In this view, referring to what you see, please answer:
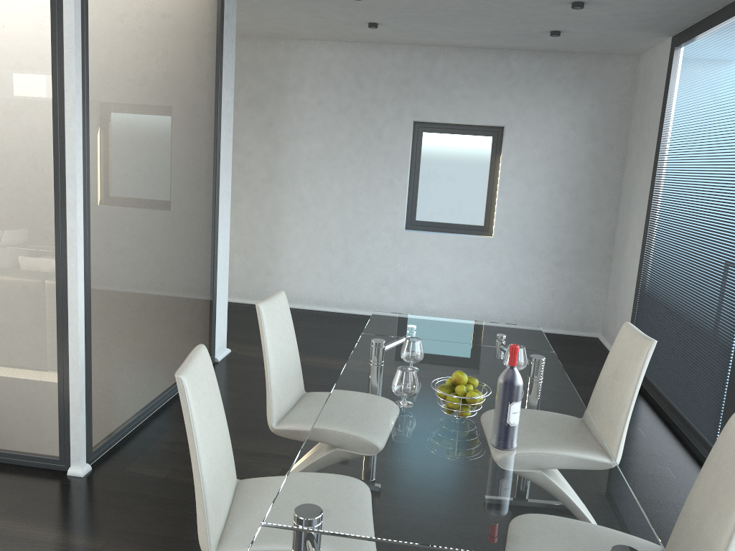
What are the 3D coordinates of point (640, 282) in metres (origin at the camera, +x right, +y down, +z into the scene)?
(2.26, 0.06, 5.26)

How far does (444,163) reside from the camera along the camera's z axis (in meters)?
6.49

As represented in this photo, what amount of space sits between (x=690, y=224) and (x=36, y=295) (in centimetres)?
399

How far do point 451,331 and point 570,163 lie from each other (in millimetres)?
3477

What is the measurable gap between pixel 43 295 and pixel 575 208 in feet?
15.9

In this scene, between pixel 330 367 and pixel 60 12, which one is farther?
pixel 330 367

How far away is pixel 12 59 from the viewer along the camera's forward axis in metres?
2.78

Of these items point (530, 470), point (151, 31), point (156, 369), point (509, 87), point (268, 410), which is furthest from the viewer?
point (509, 87)

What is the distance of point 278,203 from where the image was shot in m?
6.56

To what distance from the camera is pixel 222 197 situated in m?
4.67

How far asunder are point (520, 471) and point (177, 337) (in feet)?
9.29

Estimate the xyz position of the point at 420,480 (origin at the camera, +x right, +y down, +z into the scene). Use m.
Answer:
(0.14, 0.56, 1.73)

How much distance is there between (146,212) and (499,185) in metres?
3.77

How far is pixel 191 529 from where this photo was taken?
2.69 m

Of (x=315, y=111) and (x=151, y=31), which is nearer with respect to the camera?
(x=151, y=31)

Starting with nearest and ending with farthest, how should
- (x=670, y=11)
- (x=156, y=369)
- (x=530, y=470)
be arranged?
(x=530, y=470) → (x=156, y=369) → (x=670, y=11)

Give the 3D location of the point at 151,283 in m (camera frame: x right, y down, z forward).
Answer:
(-1.24, 0.05, 3.67)

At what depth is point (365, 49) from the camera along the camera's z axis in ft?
20.3

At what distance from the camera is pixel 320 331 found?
19.3 feet

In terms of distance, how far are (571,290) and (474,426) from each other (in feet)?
14.9

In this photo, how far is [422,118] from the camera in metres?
6.23

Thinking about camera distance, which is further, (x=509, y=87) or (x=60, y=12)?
(x=509, y=87)

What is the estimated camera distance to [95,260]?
9.99 feet
